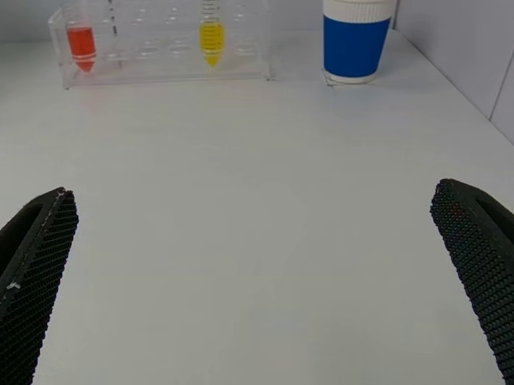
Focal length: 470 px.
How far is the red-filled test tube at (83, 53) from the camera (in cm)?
49.0
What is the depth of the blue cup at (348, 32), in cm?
47.8
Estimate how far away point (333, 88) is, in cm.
50.9
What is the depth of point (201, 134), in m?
0.440
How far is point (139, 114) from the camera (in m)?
0.475
